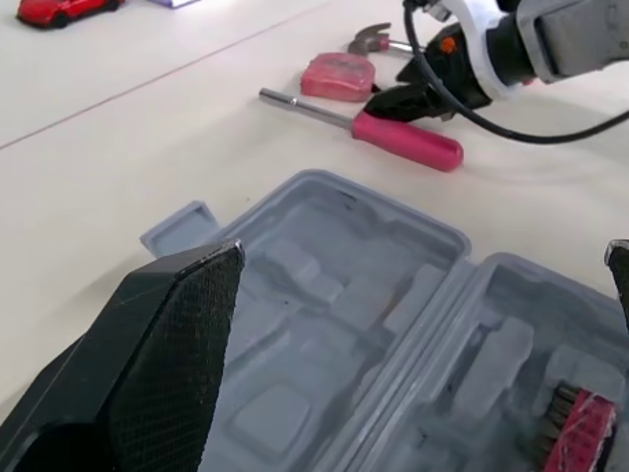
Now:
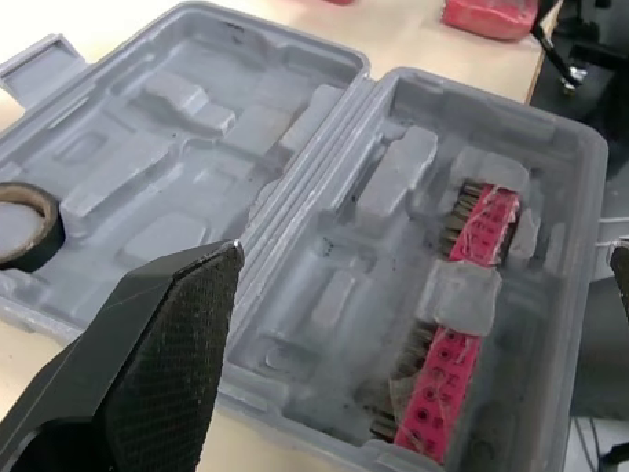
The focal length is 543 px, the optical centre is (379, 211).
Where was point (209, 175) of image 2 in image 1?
[314, 345]
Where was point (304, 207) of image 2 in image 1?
[405, 400]
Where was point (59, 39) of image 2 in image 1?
[201, 206]
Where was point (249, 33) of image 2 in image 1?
[360, 203]
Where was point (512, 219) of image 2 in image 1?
[609, 433]
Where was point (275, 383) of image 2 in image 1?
out of view
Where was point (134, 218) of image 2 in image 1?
[244, 387]
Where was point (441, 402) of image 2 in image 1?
out of view
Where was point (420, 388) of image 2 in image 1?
out of view
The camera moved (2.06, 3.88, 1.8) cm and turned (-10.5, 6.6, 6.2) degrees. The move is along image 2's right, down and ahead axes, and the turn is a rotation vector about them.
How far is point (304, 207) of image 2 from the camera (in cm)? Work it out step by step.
In image 1: (405, 400)
Lens distortion: small
Without the rotation = (405, 400) rotated by (10.5, -6.6, -6.2) degrees = (357, 294)
Parallax in y = 294 − 207 = 87 px
Pixels from centre = 294 − 211 = 83 px
Depth = (focal length × move down − pixels from centre × move ahead) ÷ parallax = (543 × 3.88 − 83 × 1.8) ÷ 87 = (2106.84 − 149.4) ÷ 87 = 1957.44 ÷ 87 = 22.5 cm
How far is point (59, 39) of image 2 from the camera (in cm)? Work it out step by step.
In image 1: (201, 206)
Lens distortion: small
Without the rotation = (201, 206) rotated by (10.5, -6.6, -6.2) degrees = (120, 127)
Parallax in y = 127 − 39 = 88 px
Pixels from centre = 127 − 211 = -84 px
Depth = (focal length × move down − pixels from centre × move ahead) ÷ parallax = (543 × 3.88 − (-84) × 1.8) ÷ 88 = (2106.84 − (-151.2)) ÷ 88 = 2258.04 ÷ 88 = 25.7 cm
